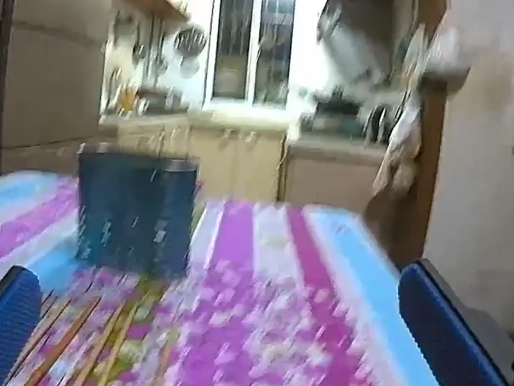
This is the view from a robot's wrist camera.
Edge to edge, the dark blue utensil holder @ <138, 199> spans 138 mm.
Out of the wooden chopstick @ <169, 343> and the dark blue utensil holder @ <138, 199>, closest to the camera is the wooden chopstick.
